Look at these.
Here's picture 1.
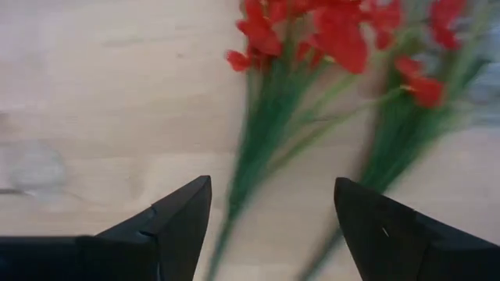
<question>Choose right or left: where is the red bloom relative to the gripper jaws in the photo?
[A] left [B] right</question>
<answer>B</answer>
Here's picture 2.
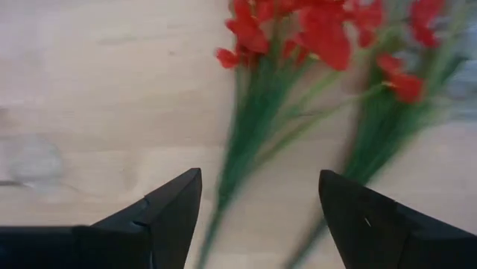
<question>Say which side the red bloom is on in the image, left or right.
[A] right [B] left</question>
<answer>A</answer>
